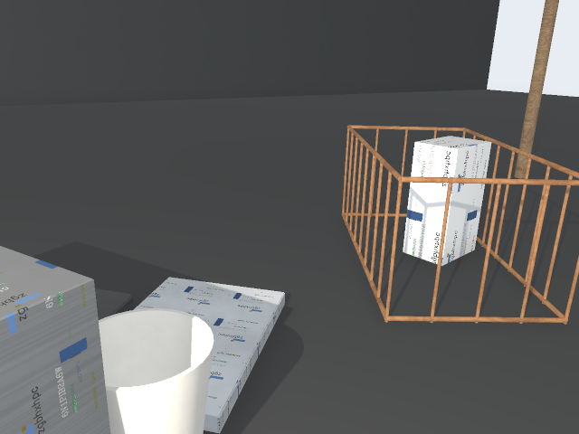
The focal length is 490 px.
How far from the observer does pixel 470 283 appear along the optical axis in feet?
2.09

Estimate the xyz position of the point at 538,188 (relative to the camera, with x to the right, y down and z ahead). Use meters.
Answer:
(0.568, -0.065, 1.119)

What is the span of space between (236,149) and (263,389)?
43.47 inches

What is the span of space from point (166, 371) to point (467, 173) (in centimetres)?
49.1

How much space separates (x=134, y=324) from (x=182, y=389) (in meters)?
0.08

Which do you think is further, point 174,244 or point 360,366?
point 174,244

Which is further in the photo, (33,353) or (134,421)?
(134,421)

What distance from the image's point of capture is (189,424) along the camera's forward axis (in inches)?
11.40

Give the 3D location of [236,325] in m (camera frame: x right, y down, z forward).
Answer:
(-0.053, 0.109, 0.495)

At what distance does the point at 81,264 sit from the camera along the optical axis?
2.165 ft

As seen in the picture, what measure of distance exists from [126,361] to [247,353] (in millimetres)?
138

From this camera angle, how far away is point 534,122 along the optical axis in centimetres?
116.5

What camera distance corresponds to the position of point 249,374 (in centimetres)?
44.4

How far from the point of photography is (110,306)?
53.9cm

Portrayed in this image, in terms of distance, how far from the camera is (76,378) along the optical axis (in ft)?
0.75

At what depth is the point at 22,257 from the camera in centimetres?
24.8
